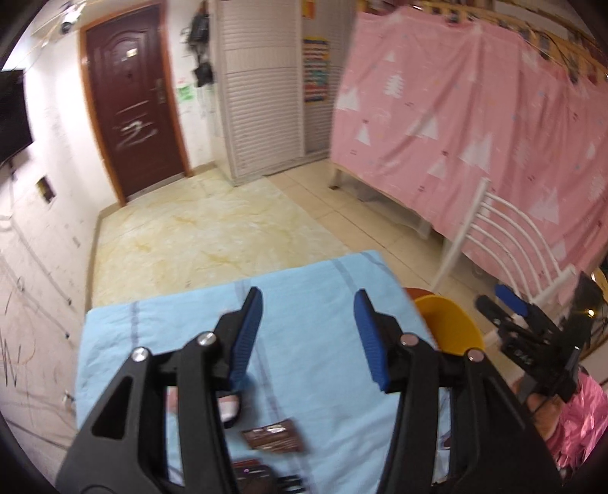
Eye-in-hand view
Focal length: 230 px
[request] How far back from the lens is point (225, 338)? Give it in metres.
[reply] 0.079
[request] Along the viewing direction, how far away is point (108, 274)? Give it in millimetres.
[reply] 1261
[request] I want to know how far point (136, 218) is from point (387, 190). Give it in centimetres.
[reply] 212.9
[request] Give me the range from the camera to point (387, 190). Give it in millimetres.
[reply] 1489
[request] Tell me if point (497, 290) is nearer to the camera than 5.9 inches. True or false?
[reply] false
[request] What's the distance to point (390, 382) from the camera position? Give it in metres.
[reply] 0.063
